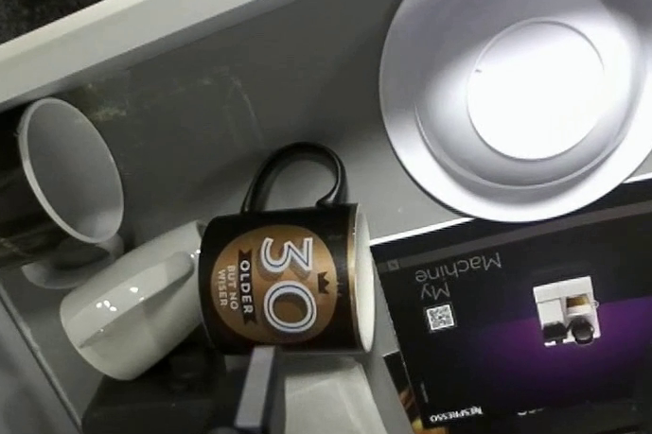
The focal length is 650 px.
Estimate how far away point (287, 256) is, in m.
0.35
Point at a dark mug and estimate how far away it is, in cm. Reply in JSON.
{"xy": [287, 259], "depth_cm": 35.3}
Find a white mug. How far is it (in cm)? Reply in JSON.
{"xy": [132, 311], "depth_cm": 39.1}
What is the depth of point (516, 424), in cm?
46.3
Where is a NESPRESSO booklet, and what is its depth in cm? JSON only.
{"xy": [535, 304], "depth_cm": 42.5}
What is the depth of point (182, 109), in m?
0.41
